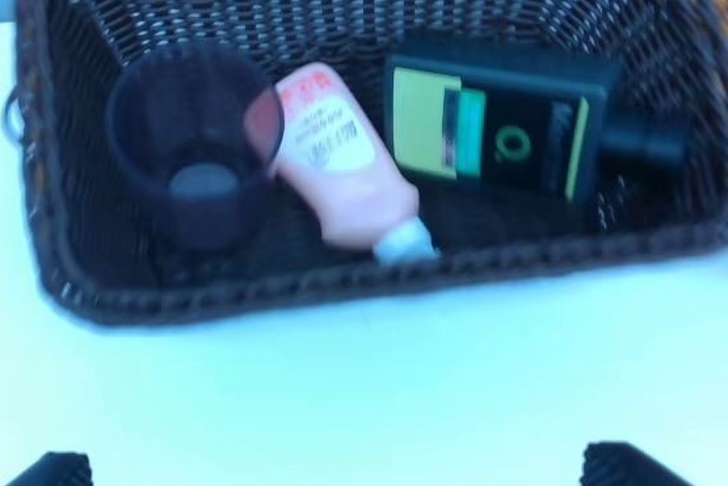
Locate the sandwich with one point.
not in the image
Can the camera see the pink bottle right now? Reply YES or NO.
YES
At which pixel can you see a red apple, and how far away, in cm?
can't see any red apple
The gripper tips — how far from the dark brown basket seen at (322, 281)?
about 18.6 centimeters
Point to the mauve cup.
(188, 156)
